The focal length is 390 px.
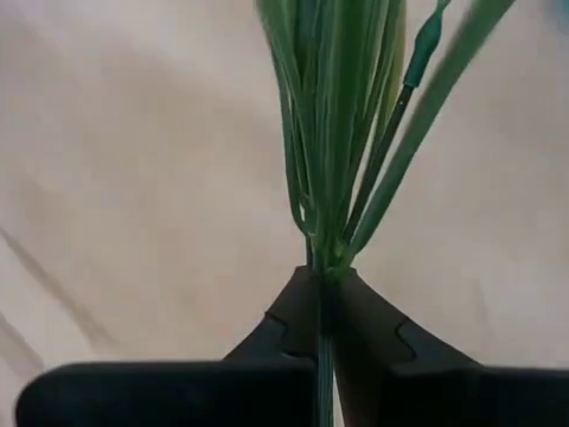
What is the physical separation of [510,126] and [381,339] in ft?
0.67

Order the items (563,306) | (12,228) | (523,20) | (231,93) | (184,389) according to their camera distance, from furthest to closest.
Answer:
(12,228)
(231,93)
(523,20)
(563,306)
(184,389)

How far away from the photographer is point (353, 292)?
0.283ft

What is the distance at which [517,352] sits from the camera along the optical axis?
7.51 inches

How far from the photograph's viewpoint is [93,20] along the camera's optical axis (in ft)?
1.15

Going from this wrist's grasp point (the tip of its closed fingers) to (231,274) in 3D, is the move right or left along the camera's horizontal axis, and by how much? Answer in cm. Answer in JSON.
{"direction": "left", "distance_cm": 4.7}

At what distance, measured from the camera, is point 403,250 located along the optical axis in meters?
0.22

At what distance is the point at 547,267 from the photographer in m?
0.20

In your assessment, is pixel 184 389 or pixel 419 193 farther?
pixel 419 193

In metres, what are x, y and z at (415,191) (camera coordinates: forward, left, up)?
(0.225, -0.078, 0.013)

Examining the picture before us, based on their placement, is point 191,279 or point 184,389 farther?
point 191,279

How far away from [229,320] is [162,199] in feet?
0.33

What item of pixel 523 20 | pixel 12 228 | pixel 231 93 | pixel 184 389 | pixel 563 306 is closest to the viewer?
pixel 184 389

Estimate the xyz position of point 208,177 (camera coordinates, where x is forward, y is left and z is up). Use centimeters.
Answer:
(27.1, 5.4, 2.5)

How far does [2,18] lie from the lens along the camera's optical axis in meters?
0.39

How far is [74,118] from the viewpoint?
326mm

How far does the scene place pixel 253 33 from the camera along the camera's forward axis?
290mm

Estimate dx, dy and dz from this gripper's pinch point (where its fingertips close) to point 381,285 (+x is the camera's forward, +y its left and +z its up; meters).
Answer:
(0.110, -0.043, -0.022)

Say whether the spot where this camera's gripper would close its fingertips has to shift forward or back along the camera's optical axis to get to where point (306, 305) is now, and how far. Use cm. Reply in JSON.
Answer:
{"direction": "back", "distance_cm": 3.0}

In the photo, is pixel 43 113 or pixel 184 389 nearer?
pixel 184 389

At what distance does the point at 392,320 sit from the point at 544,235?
0.572 feet

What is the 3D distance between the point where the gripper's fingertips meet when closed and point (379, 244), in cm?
12.3

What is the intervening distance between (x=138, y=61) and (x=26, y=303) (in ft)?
0.69

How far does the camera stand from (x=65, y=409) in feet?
0.12

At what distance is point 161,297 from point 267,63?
181 mm

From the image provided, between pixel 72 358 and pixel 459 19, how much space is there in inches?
13.61

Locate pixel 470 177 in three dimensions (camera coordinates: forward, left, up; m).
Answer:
(0.218, -0.107, 0.021)
